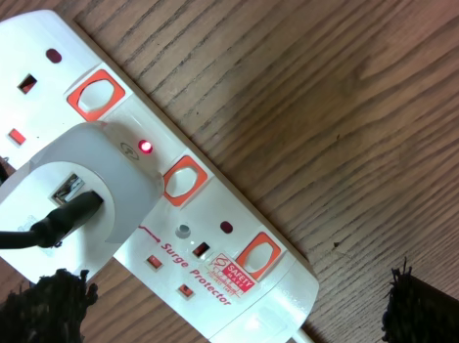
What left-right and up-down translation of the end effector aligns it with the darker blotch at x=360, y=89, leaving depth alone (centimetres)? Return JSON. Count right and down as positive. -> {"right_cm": 6.3, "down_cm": -4.3}
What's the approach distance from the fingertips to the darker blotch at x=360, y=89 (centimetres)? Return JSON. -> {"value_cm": 9.9}
